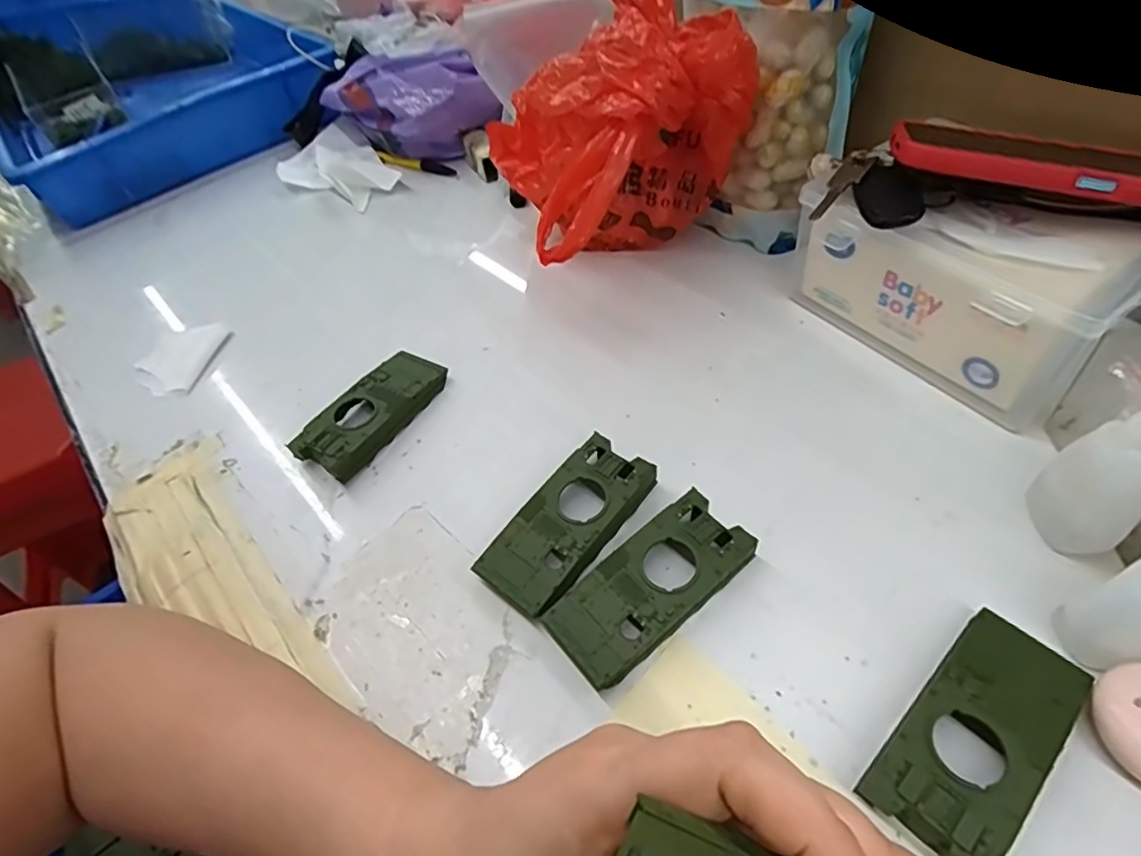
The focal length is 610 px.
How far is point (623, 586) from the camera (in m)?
0.29
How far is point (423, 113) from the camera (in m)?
0.58
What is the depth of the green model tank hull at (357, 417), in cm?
40.4
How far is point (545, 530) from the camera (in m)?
0.32
